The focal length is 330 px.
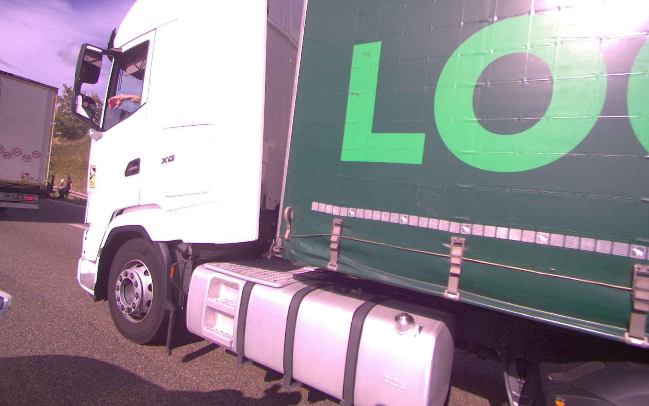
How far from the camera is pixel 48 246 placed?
7.04m

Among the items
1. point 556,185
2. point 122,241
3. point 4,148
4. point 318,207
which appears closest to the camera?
point 556,185

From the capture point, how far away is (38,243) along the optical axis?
283 inches

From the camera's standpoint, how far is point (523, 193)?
1.48 m

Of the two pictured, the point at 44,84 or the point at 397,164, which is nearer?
the point at 397,164

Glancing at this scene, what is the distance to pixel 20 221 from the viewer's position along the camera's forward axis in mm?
9802

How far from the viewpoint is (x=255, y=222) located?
2.42 metres

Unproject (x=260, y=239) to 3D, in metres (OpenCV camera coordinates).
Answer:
(-0.47, 0.18, 2.36)

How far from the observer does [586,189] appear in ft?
4.78

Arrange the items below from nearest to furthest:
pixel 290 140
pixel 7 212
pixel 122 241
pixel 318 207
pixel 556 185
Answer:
1. pixel 556 185
2. pixel 318 207
3. pixel 290 140
4. pixel 122 241
5. pixel 7 212

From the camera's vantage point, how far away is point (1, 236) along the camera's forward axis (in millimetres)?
7470

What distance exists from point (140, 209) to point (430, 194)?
9.31 ft

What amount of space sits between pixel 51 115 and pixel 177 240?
34.5 ft

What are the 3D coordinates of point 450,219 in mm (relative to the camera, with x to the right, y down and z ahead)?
(640, 38, 1719)

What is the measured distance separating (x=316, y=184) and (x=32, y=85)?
38.4 feet

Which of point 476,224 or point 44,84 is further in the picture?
point 44,84

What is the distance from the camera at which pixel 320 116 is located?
2.15m

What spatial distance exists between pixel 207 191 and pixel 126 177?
1244mm

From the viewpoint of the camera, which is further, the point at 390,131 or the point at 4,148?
the point at 4,148

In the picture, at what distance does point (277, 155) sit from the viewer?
121 inches

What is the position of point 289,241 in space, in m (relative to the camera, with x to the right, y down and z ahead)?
(-0.24, 0.19, 2.25)

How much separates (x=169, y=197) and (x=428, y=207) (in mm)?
2243

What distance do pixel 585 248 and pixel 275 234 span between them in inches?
74.1
